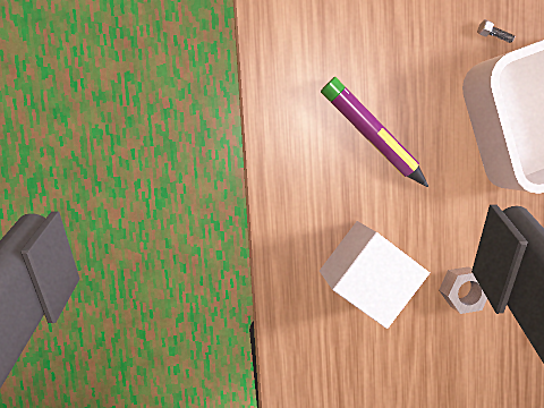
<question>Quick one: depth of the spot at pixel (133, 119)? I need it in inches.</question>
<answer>51.4</answer>
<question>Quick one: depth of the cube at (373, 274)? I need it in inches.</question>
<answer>14.8</answer>
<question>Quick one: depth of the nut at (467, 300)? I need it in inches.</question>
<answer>17.4</answer>
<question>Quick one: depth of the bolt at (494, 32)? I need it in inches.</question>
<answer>16.3</answer>
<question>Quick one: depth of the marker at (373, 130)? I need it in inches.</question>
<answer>15.9</answer>
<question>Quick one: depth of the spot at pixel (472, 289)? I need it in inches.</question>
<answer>17.7</answer>
